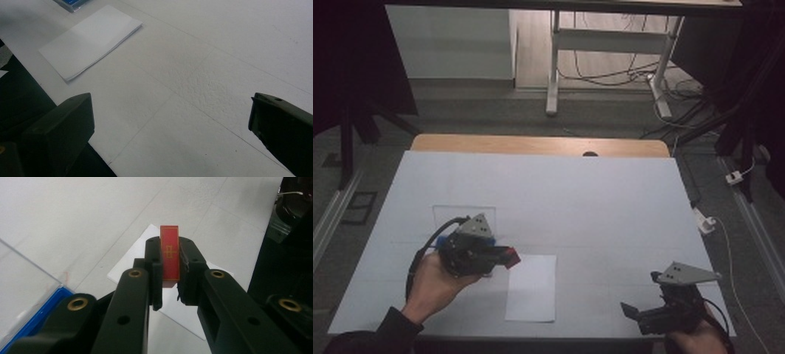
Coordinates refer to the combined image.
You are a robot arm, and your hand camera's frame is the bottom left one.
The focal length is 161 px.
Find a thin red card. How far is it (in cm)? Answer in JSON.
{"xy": [170, 257], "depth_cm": 10.4}
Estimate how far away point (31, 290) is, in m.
0.193
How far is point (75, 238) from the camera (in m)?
0.229
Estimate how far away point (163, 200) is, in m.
0.280
